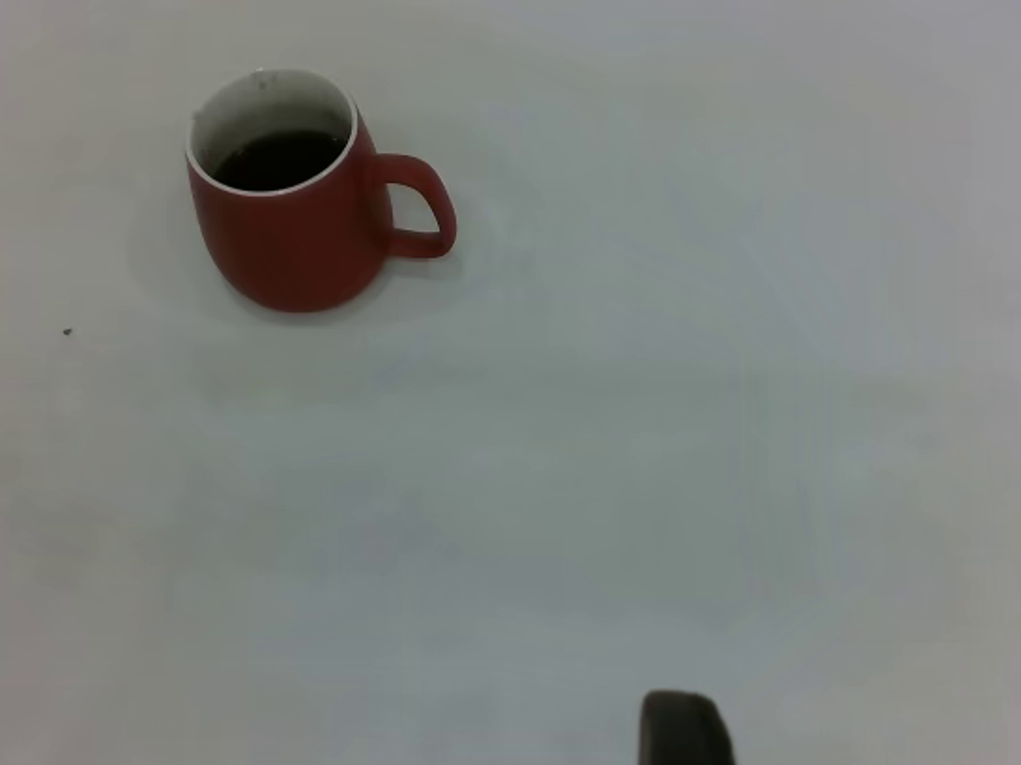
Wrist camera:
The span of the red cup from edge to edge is nine centimetres.
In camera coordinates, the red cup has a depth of fifty-three centimetres.
